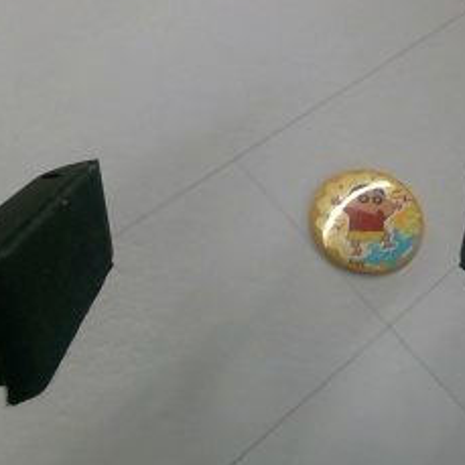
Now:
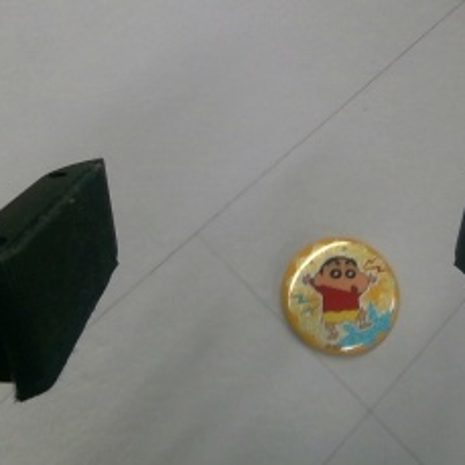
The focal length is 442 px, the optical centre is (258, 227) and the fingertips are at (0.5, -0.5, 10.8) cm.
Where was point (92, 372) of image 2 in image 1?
[126, 267]
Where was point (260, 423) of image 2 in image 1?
[280, 326]
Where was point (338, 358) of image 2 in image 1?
[360, 275]
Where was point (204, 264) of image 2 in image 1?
[239, 185]
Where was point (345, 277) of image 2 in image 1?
[372, 202]
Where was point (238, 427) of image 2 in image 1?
[258, 327]
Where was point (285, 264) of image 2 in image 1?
[315, 189]
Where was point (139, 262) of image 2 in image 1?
[179, 178]
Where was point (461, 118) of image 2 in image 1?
out of view
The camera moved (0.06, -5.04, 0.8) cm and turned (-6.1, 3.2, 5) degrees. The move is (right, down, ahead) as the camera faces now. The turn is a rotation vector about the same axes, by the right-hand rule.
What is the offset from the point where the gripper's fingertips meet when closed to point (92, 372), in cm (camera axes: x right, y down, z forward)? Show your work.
In image 1: (126, 267)
Lens distortion: small
Without the rotation = (126, 267) rotated by (6.1, -3.2, -5) degrees = (101, 233)
Disparity in y = 233 - 372 = -139 px
Pixels from centre = 233 - 227 = 6 px
Depth = (focal length * move down - pixels from centre * move ahead) / disparity = (442 * (-5.04) - 6 * 0.8) / (-139) = (-2227.68 - 4.8) / (-139) = -2232.48 / (-139) = 16.1 cm
Right of the camera = (x - centre x) * depth / focal length = (92 - 258) * 16.1 / 442 = -6.0 cm
Down from the camera = (y - centre y) * depth / focal length = (372 - 227) * 16.1 / 442 = 5.3 cm
From the fingertips = (right, down, depth) - fingertips = (-6.0, 5.3, 16.1) - (0.5, -0.5, 10.8) = (-6.5, 5.8, 5.3) cm
If I closed now, would that point be between the fingertips? no
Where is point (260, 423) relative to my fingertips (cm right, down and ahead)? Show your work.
In image 1: (280, 326)
Lens distortion: small
Without the rotation = (280, 326) rotated by (6.1, -3.2, -5) degrees = (261, 276)
Disparity in y = 276 - 423 = -147 px
Pixels from centre = 276 - 227 = 49 px
Depth = (focal length * move down - pixels from centre * move ahead) / disparity = (442 * (-5.04) - 49 * 0.8) / (-147) = (-2227.68 - 39.2) / (-147) = -2266.88 / (-147) = 15.4 cm
Right of the camera = (x - centre x) * depth / focal length = (260 - 258) * 15.4 / 442 = 0.1 cm
Down from the camera = (y - centre y) * depth / focal length = (423 - 227) * 15.4 / 442 = 6.8 cm
From the fingertips = (right, down, depth) - fingertips = (0.1, 6.8, 15.4) - (0.5, -0.5, 10.8) = (-0.4, 7.3, 4.6) cm
If I closed now, would that point be between the fingertips? no
